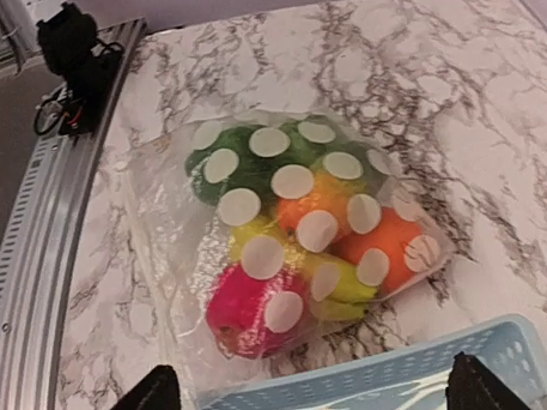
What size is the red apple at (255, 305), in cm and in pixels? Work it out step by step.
Physical size ≈ 6.5 cm
Opposite edges: (226, 268), (285, 342)
Size in pixels = √((285 − 226)² + (342 − 268)²) = 95 px
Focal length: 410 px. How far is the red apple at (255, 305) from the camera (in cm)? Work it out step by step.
Distance = focal length × physical size ÷ size in pixels = 410 × 6.5 ÷ 95 = 28.1 cm
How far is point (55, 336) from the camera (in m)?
0.361
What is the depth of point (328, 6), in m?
0.677
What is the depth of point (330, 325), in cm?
29.9
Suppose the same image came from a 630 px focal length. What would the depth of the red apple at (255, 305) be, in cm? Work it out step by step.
Distance = focal length × physical size ÷ size in pixels = 630 × 6.5 ÷ 95 = 43.1 cm
